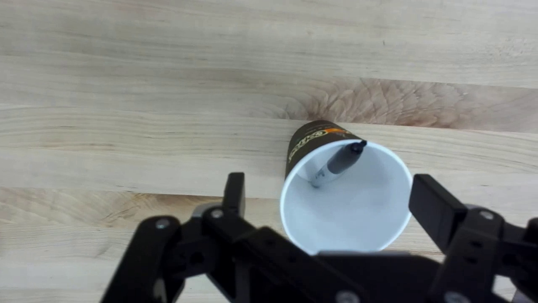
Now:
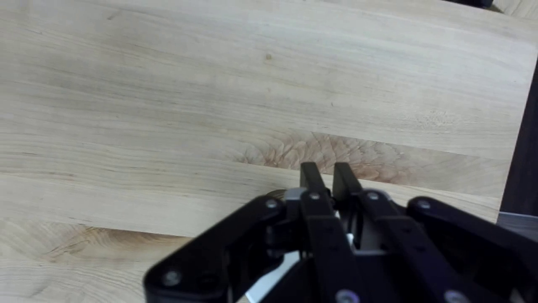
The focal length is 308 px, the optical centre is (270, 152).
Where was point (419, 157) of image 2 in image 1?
[486, 96]
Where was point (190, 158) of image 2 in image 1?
[227, 118]
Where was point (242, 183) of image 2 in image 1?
[285, 141]
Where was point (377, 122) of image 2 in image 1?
[438, 60]
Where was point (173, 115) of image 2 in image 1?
[204, 73]
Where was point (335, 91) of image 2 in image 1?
[388, 26]
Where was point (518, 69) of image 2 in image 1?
out of view
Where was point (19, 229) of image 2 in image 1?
[73, 199]
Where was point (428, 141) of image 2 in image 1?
[498, 76]
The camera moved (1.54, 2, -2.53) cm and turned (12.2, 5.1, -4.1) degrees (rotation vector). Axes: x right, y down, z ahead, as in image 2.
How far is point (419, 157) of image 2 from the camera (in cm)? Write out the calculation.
Match in image 1: (486, 96)
Lens distortion: small
Without the rotation = (486, 96) rotated by (-12.2, -5.1, 4.1) degrees = (446, 177)
Parallax in x = 446 - 419 = 27 px
Pixels from centre = 446 - 270 = 176 px
Depth = (focal length * move right - pixels from centre * move ahead) / parallax = (308 * 1.54 - 176 * (-2.53)) / 27 = (474.32 - (-445.28)) / 27 = 919.6 / 27 = 34.1 cm
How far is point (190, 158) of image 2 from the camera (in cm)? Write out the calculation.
Match in image 1: (227, 118)
Lens distortion: small
Without the rotation = (227, 118) rotated by (-12.2, -5.1, 4.1) degrees = (199, 180)
Parallax in y = 180 - 158 = 22 px
Pixels from centre = 180 - 152 = 28 px
Depth = (focal length * move down - pixels from centre * move ahead) / parallax = (308 * 2 - 28 * (-2.53)) / 22 = (616 - (-70.84)) / 22 = 686.84 / 22 = 31.2 cm
